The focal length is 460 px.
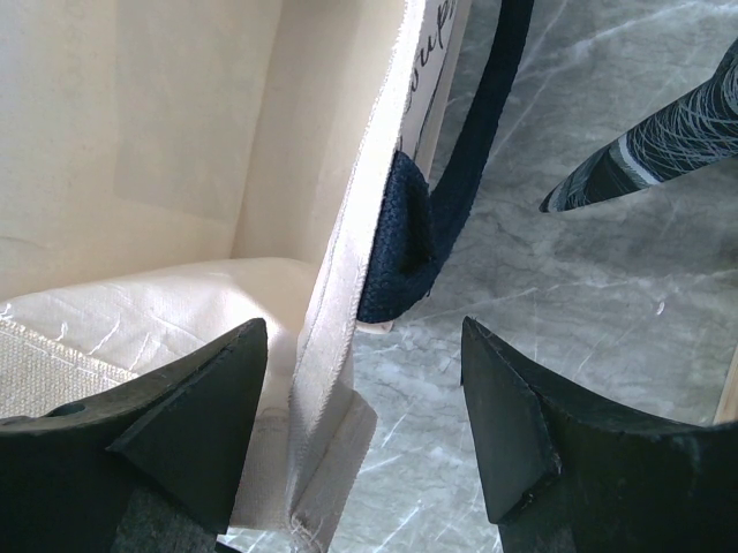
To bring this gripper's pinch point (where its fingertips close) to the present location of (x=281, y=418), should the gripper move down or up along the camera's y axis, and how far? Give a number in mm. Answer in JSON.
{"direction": "down", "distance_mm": 23}

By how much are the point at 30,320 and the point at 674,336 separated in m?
0.350

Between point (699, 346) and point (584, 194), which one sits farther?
point (699, 346)

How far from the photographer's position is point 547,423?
7.3cm

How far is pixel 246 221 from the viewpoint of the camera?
1.131ft

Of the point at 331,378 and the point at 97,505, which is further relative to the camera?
the point at 331,378

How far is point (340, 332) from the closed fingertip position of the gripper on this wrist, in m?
0.048

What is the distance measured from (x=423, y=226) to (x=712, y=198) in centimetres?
29.4

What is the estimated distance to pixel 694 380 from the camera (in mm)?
303

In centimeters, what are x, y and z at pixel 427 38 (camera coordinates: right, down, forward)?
(1.1, -5.1, 9.7)

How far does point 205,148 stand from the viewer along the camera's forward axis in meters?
0.289

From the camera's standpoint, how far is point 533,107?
0.317m

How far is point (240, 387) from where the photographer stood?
0.121 metres

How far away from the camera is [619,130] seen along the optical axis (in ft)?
1.013

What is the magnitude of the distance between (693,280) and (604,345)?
0.238 feet

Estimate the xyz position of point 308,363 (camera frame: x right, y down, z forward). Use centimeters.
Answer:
(-1.7, 2.1, 10.9)

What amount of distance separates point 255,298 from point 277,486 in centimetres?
7.4

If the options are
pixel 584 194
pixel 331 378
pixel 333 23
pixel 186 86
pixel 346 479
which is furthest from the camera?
pixel 333 23

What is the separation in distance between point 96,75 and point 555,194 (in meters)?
0.220

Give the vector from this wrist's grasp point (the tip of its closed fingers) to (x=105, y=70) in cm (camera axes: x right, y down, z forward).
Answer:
(-11.9, -11.1, 5.5)

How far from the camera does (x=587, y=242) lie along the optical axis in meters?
0.312

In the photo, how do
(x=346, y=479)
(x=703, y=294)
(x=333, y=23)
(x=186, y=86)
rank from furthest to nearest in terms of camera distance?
(x=333, y=23), (x=703, y=294), (x=186, y=86), (x=346, y=479)

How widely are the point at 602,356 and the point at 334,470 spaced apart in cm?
24.9

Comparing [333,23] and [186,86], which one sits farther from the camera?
[333,23]

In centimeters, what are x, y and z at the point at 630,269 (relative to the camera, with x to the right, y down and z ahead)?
(17.3, -0.4, 30.8)

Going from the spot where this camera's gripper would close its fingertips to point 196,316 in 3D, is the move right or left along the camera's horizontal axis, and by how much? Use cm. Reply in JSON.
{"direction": "left", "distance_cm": 5.7}

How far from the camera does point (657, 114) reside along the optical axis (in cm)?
16.2
